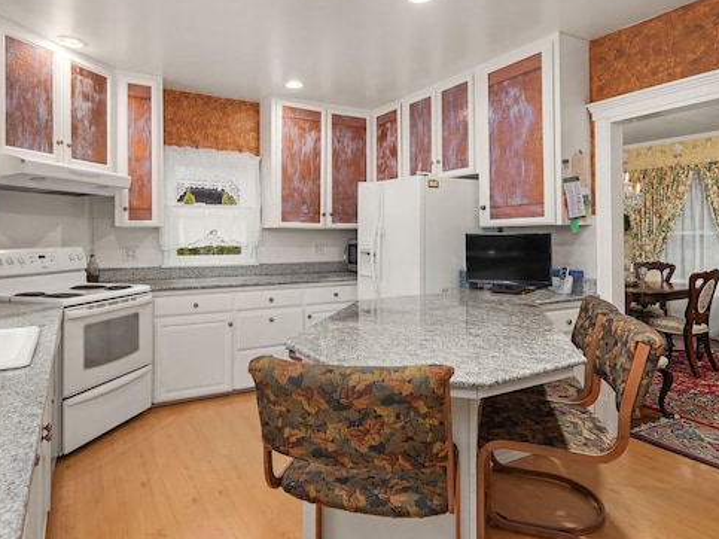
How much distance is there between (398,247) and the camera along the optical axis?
12.4 feet

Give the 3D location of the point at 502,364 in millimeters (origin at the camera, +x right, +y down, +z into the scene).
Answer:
(401, 266, 1433)

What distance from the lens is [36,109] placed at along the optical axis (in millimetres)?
2894

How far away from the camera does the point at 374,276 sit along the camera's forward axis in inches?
156

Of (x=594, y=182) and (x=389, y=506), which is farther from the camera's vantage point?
(x=594, y=182)

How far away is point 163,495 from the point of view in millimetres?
2315

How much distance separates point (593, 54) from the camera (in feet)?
10.6

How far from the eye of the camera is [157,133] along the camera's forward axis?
3.68 m

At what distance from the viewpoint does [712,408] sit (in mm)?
3512

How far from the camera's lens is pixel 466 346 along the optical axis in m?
1.66

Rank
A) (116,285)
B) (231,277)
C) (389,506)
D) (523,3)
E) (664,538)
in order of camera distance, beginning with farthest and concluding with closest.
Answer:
(231,277)
(116,285)
(523,3)
(664,538)
(389,506)

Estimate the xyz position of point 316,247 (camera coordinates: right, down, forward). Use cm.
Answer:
(-42, -21, 481)

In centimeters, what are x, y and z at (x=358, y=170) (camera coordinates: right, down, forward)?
(-2, -91, 465)

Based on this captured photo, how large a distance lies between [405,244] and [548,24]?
1627 millimetres

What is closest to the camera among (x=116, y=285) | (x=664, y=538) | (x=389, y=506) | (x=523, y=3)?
(x=389, y=506)

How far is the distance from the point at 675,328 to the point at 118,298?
4.42 m

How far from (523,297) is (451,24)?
166cm

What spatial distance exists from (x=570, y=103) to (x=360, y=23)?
4.51 ft

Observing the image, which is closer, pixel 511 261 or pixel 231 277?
pixel 511 261

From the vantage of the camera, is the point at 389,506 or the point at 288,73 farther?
the point at 288,73

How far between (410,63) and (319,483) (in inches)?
118

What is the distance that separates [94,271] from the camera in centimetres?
361

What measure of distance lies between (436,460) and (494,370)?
329 millimetres
